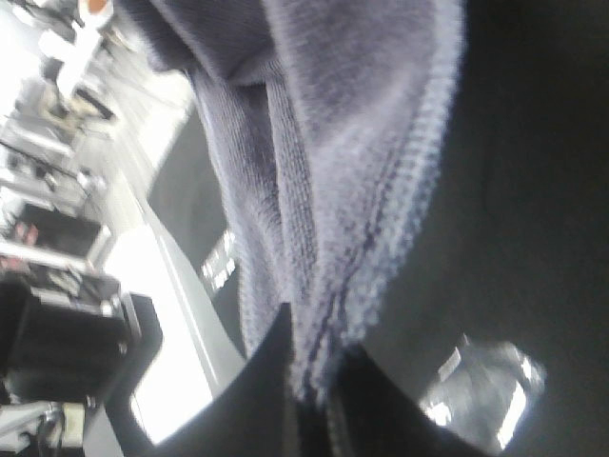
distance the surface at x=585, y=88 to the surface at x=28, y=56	4968 mm
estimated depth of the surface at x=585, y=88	267 mm
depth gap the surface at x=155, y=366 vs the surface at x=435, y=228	218 mm
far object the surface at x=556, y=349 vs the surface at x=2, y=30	the surface at x=2, y=30
